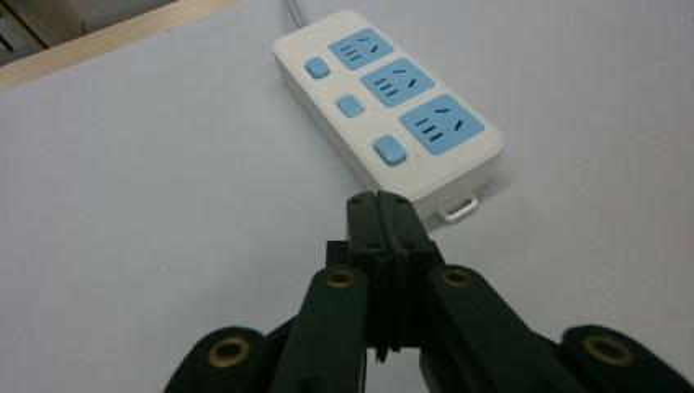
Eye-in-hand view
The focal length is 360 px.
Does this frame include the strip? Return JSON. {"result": true}
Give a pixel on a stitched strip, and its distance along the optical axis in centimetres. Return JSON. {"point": null, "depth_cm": null}
